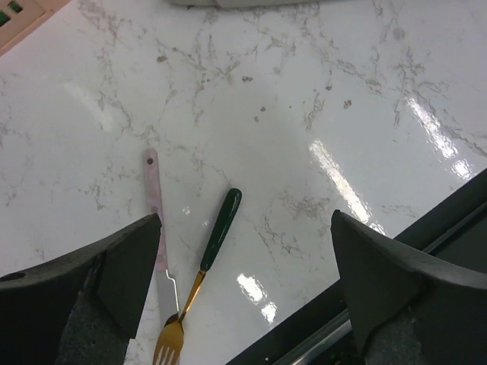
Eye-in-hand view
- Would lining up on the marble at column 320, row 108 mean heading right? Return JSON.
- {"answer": true}
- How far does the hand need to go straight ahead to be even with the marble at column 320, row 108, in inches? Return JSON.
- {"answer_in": 6.6}
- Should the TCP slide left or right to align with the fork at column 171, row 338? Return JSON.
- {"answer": "left"}
